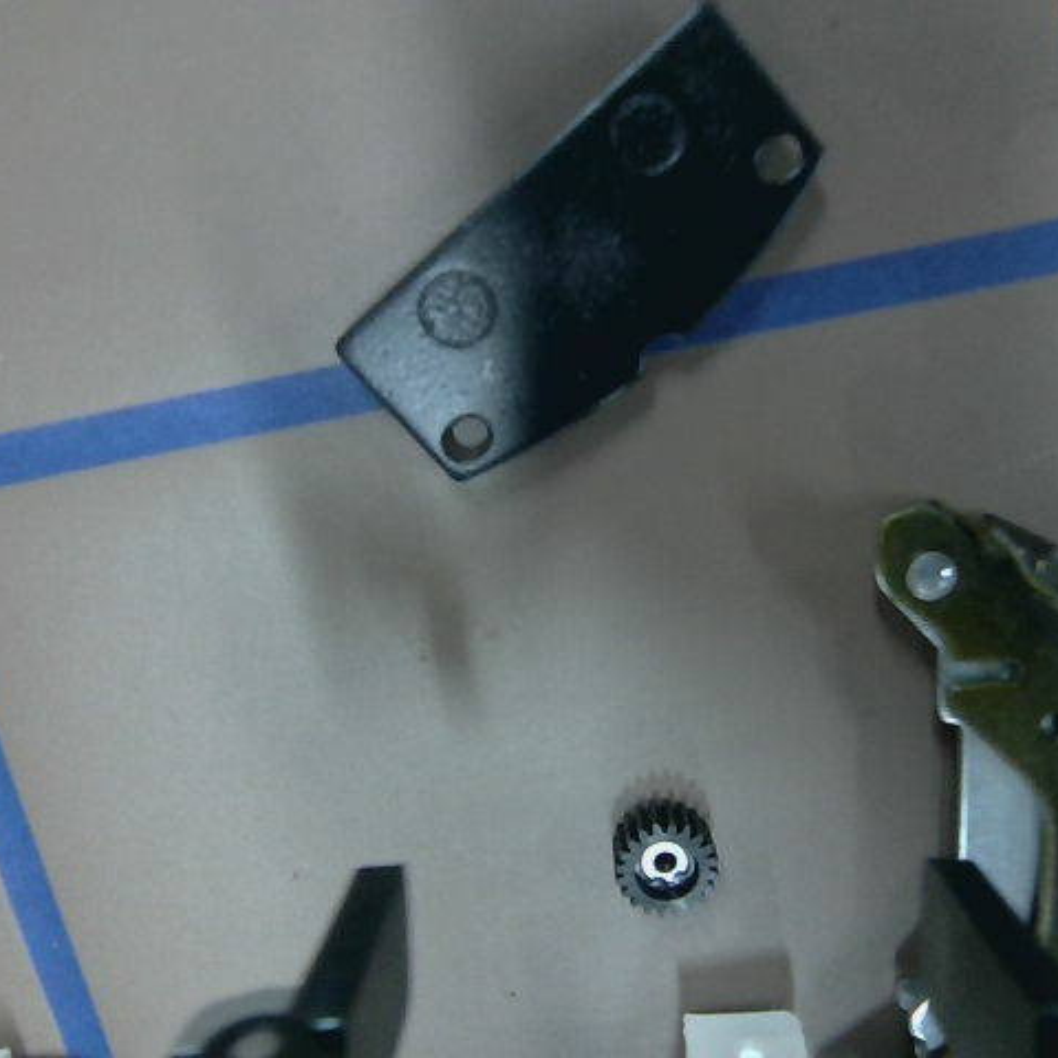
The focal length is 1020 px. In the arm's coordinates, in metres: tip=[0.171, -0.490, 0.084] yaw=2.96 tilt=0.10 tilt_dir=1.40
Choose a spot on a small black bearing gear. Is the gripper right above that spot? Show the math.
Small black bearing gear: at (666, 854)
Going straight down, the gripper lands at: (641, 760)
Offset right in the image ≈ 0.005 m
Offset up in the image ≈ -0.020 m
Image right, in the arm's axes = (cos(yaw), sin(yaw)) = (cos(2.96), sin(2.96)) = (-0.984, 0.181)
Image up, in the arm's axes = (-sin(yaw), cos(yaw)) = (-0.181, -0.984)
Move = offset right × image right + offset up × image up = 0.005 × (-0.984, 0.181) + (-0.020) × (-0.181, -0.984) = (-0.001, 0.021) m
Goal = tip + move = (0.171, -0.490) + (-0.001, 0.021) = (0.170, -0.469) m
Distance to move = √((-0.001)² + 0.021²) = 0.021 m
Lined up (within 0.02 m)? 0.021 ≥ 0.02, so no
